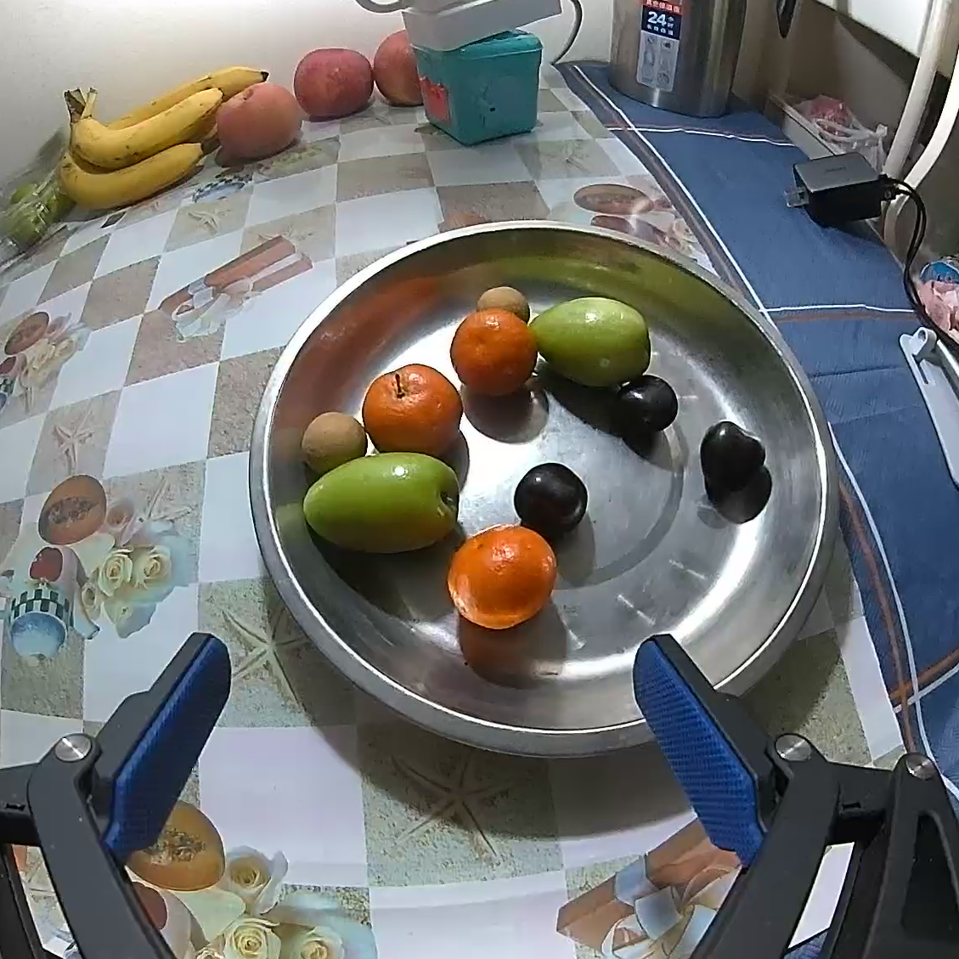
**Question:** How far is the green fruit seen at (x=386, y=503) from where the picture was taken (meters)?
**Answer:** Along the camera's viewing axis, the green fruit seen at (x=386, y=503) is 0.18 m out.

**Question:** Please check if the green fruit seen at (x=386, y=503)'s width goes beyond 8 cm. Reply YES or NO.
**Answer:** NO

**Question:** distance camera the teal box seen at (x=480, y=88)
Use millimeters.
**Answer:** The camera sees the teal box seen at (x=480, y=88) at a depth of 288 mm.

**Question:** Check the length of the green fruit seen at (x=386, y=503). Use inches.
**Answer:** The maximum extent of the green fruit seen at (x=386, y=503) is roughly 2 in.

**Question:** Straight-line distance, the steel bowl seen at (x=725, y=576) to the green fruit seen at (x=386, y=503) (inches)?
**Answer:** Measured point to point, the steel bowl seen at (x=725, y=576) and the green fruit seen at (x=386, y=503) are 5 in apart.

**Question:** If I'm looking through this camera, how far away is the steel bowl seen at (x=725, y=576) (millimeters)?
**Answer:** The distance from the camera to the steel bowl seen at (x=725, y=576) is 181 mm.

